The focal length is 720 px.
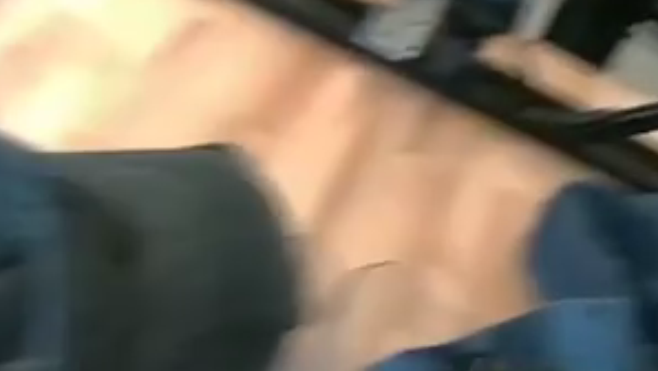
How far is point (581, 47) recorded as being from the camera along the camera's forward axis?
3.097ft

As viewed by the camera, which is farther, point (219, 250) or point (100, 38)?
point (100, 38)

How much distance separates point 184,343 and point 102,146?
278 mm

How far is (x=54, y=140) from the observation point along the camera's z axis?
55.2cm

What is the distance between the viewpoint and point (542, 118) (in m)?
0.68

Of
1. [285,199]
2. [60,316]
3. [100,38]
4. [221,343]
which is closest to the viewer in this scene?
[60,316]

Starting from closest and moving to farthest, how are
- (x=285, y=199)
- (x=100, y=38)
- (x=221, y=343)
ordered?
1. (x=221, y=343)
2. (x=285, y=199)
3. (x=100, y=38)

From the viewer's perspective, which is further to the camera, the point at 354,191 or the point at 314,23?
the point at 314,23

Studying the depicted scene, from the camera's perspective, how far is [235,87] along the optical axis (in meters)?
0.64

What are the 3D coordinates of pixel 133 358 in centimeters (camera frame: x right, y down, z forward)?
(-7.8, 7.1, 30.2)

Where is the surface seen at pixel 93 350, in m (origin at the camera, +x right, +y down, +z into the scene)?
(-0.085, 0.061, 0.278)

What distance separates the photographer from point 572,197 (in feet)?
1.78

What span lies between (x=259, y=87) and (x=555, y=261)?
0.29m

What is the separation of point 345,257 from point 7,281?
281 mm

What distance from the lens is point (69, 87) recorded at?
0.59 meters

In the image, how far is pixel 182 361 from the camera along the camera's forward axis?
314 mm

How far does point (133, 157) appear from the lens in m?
0.37

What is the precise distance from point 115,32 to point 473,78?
31.8 centimetres

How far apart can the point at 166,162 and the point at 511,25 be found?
14.70 inches

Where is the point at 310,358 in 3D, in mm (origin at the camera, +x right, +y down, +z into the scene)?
(-12, 115, 475)

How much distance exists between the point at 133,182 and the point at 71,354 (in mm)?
102

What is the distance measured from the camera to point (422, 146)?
2.115 ft
